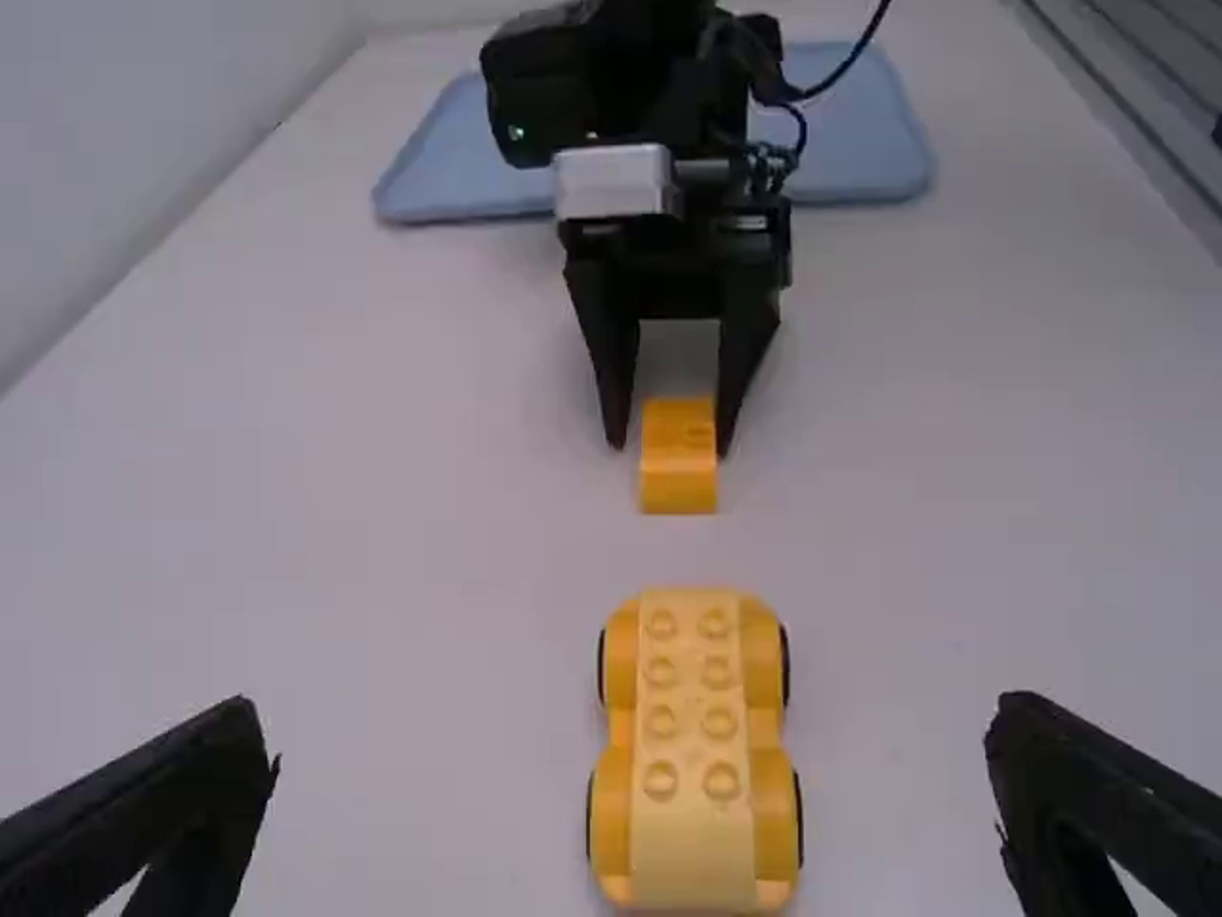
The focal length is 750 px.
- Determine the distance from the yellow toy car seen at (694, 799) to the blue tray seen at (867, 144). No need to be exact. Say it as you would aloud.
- four hundred seventy-six millimetres
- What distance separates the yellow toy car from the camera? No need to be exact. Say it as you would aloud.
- one hundred ninety-two millimetres
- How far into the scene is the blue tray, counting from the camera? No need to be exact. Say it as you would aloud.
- five hundred nineteen millimetres
